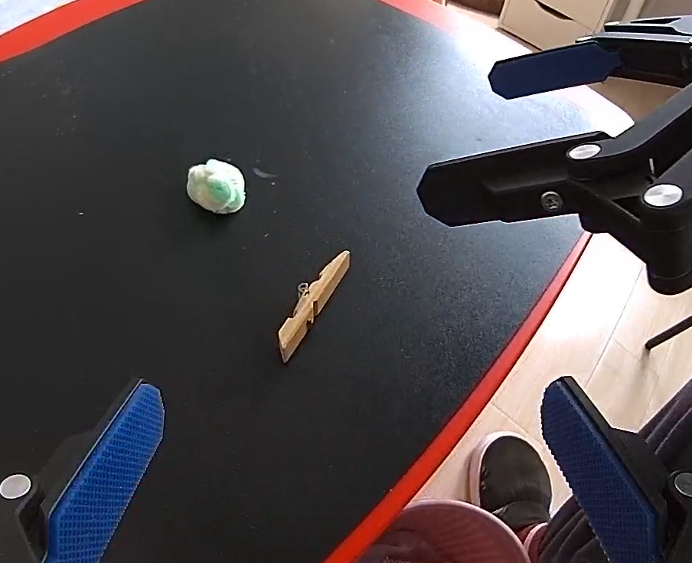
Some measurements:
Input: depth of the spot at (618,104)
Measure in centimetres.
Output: 128.3 cm.
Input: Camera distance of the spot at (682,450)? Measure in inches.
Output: 9.3 in.
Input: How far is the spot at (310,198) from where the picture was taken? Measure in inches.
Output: 9.9 in.
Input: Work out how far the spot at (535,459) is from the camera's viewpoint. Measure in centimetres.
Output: 60.6 cm.
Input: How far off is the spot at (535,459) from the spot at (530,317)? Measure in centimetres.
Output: 48.5 cm.
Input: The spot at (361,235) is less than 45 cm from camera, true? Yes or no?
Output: Yes.
